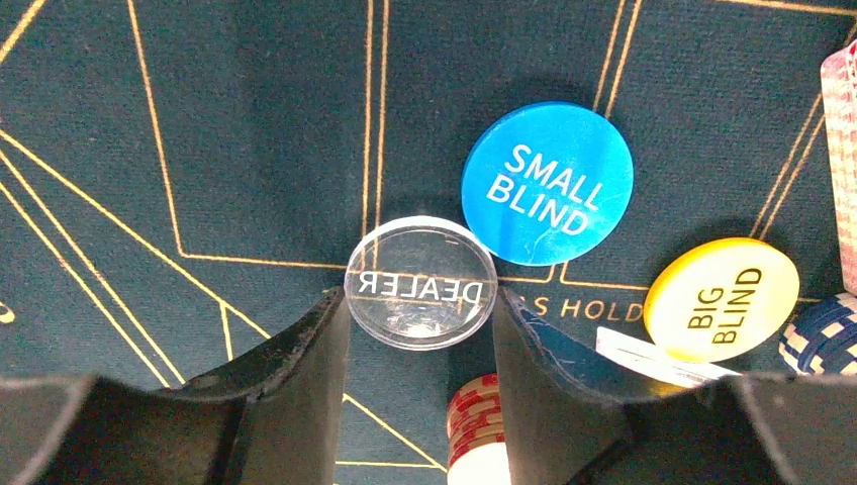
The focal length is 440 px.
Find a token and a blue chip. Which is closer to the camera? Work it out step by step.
Token: at (722, 298), depth ≈ 14.7 cm
Blue chip: at (549, 169), depth ≈ 12.3 cm
Comparison: 12.3 < 14.7
Answer: blue chip
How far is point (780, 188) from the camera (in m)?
0.13
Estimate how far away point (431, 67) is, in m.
0.12
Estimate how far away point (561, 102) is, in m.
0.12
